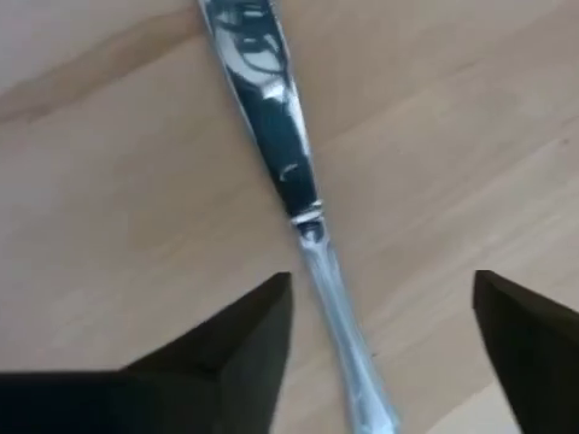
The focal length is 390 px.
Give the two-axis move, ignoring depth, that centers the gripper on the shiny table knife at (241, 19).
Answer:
Left: 40 mm and up: 71 mm
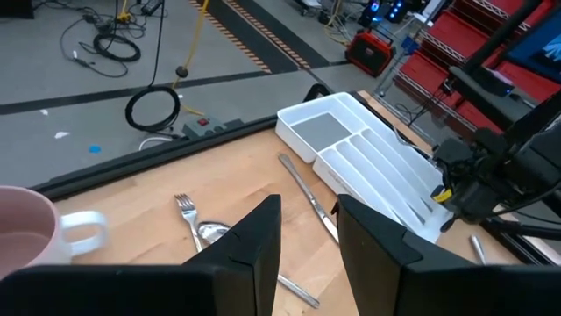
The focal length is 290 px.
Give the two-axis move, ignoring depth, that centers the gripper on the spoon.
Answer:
Left: 110 mm and down: 174 mm
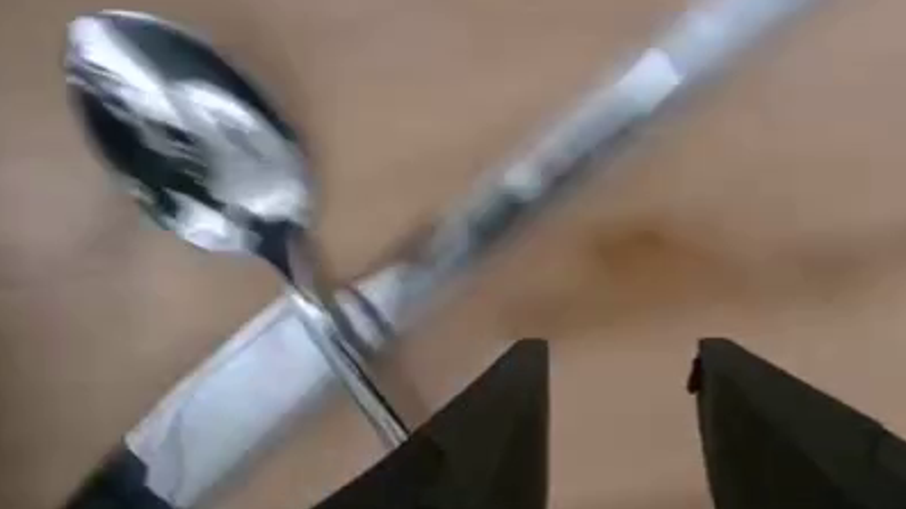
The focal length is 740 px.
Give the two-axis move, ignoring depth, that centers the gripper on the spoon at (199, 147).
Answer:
Left: 81 mm and up: 23 mm
